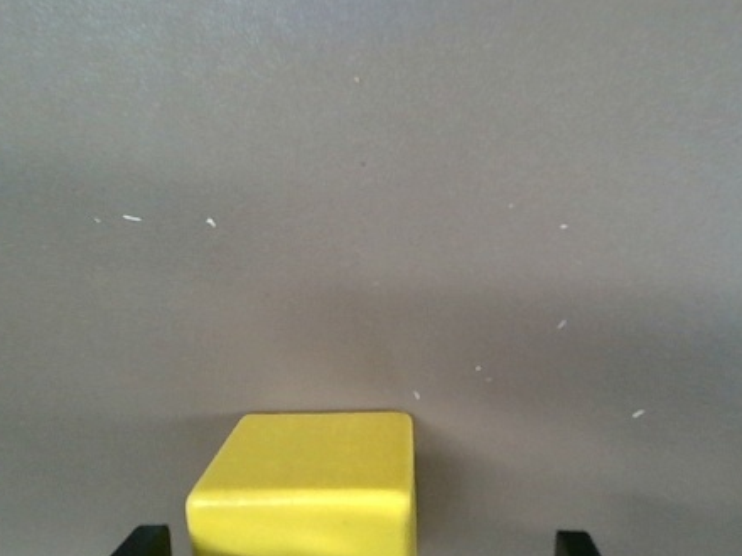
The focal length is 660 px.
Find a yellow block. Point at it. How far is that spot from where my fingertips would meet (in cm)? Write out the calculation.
Where the fingertips would meet: pixel (369, 546), depth ≈ 16.4 cm
Yellow block: pixel (301, 509), depth ≈ 14.3 cm
Ahead = object depth - fingertip depth = 14.3 - 16.4 = -2.1 cm
Right of the fingertips ≈ -1.4 cm
Down from the fingertips ≈ -1.6 cm
Straight-line distance = sqrt(ahead^2 + right^2 + down^2) = sqrt((-2.1)^2 + (-1.4)^2 + (-1.6)^2) = 3.0 cm
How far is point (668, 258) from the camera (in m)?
0.180
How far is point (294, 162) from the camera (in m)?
0.174
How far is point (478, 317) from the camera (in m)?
0.183
